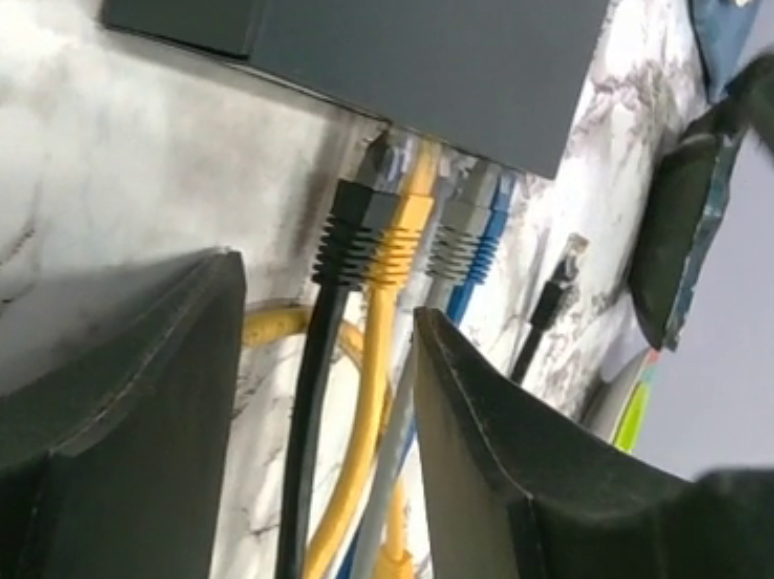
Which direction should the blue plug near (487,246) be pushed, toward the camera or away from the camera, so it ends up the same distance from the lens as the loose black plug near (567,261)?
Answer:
away from the camera
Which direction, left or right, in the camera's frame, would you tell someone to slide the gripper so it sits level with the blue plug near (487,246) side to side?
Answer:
right
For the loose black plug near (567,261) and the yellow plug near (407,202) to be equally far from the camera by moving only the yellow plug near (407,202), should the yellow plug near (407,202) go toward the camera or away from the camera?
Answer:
away from the camera
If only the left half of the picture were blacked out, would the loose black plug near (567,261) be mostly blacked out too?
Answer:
no
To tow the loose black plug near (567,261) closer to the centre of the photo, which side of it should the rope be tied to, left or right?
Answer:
left
